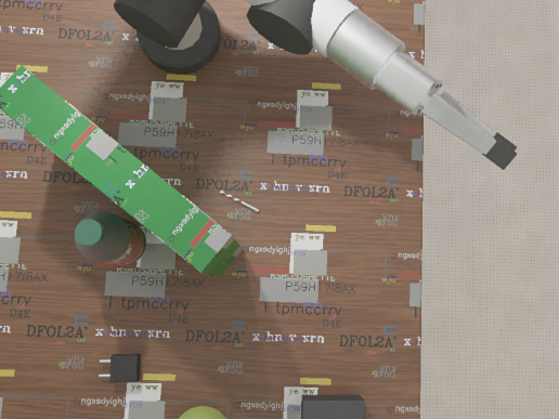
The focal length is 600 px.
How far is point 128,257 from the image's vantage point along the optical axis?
0.808m

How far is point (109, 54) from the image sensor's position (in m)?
0.907

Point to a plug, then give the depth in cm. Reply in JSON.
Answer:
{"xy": [124, 368], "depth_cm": 82.7}

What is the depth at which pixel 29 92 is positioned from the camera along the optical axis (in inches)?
26.91

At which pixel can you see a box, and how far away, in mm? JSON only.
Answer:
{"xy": [116, 172], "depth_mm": 672}

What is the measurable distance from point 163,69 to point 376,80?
355 mm

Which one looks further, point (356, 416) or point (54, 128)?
point (356, 416)

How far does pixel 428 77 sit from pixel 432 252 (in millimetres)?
1042

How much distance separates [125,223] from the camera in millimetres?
769

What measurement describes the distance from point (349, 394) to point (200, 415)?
0.206 m

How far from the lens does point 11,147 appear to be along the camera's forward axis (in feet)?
2.912

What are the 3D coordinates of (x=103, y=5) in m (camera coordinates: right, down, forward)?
(-0.261, -0.304, 0.917)

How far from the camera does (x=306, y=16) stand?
27.62 inches

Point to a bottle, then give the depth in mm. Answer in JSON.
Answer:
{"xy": [109, 238], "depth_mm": 734}

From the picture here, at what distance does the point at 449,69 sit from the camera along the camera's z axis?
67.54 inches

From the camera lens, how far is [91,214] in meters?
0.755

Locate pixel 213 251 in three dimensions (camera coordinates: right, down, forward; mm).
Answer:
(-70, 46, 660)

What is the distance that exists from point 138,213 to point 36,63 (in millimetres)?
381
